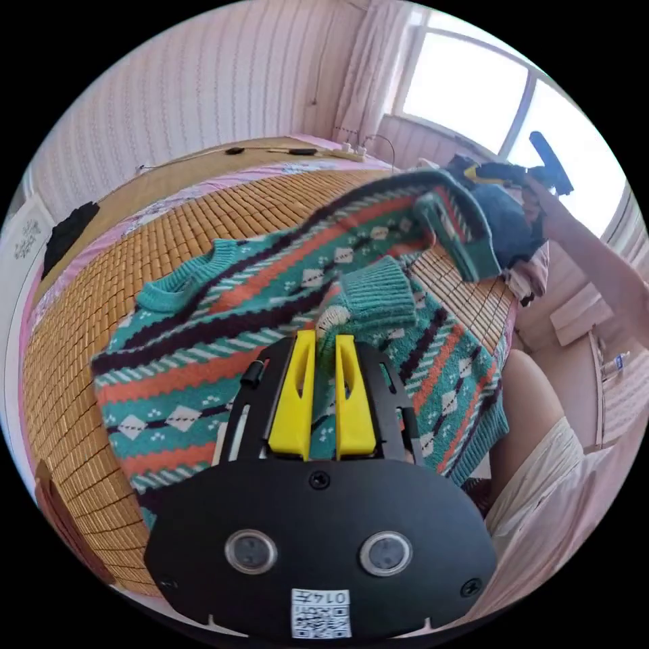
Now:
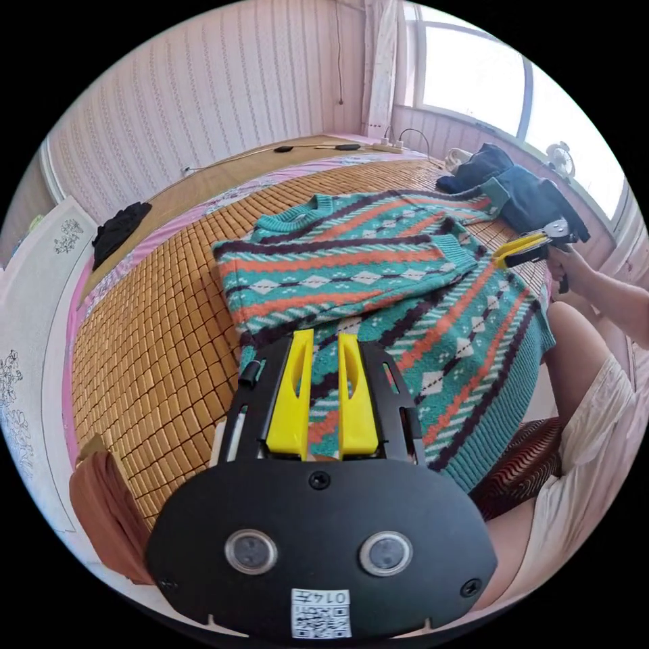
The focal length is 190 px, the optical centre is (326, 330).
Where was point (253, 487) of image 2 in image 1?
on the gripper
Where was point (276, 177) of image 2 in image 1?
[205, 188]
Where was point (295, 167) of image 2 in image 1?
[230, 175]
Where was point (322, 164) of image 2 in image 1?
[261, 172]
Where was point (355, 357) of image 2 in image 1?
moved
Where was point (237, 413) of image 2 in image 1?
on the gripper
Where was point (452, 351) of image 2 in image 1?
hidden
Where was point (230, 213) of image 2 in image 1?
[141, 237]
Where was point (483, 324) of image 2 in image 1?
hidden
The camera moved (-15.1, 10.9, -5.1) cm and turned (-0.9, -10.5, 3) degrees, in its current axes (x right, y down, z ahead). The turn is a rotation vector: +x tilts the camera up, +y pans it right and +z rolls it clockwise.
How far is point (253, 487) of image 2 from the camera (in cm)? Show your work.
Same point in image 1: it moves with the camera, so can't triangulate
Depth ~ 4.2 cm
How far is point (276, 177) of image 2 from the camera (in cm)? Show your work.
Same point in image 1: (205, 188)
Lens distortion: too large to triangulate
Depth ~ 55.4 cm
